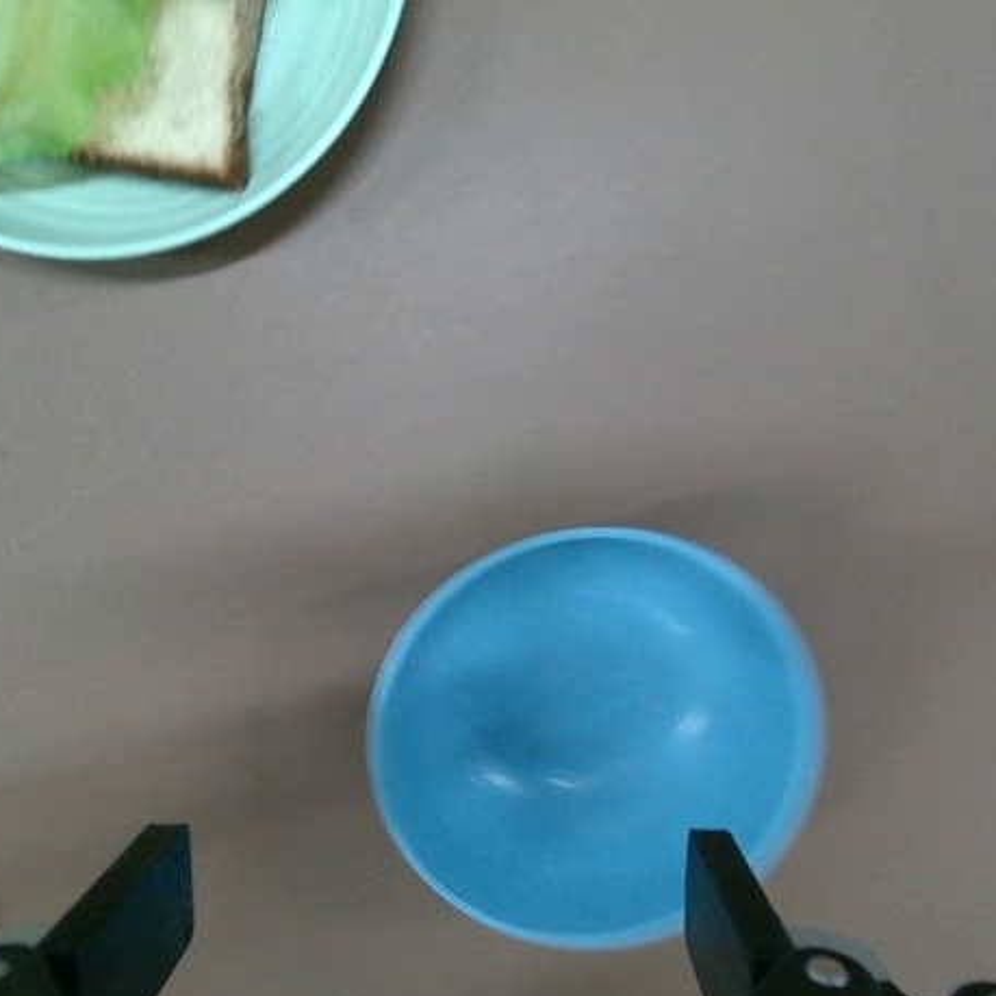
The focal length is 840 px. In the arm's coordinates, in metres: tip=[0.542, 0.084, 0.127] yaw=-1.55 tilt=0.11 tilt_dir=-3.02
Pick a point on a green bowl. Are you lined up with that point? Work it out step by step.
Green bowl: pixel (322, 55)
Spot straight below the gripper: (459, 645)
Gap right in the image ~ -0.037 m
Gap up in the image ~ 0.187 m
Image right, in the arm's axes = (cos(yaw), sin(yaw)) = (cos(-1.55), sin(-1.55)) = (0.021, -1.000)
Image up, in the arm's axes = (-sin(yaw), cos(yaw)) = (1.000, 0.021)
Move = gap right * image right + gap up * image up = -0.037 * (0.021, -1.000) + 0.187 * (1.000, 0.021) = (0.186, 0.041) m
Goal = tip + move = (0.542, 0.084) + (0.186, 0.041) = (0.728, 0.125) m
Length of the move = sqrt(0.186**2 + 0.041**2) = 0.190 m
Lined up (within 0.02 m)? 0.190 >= 0.02, so no
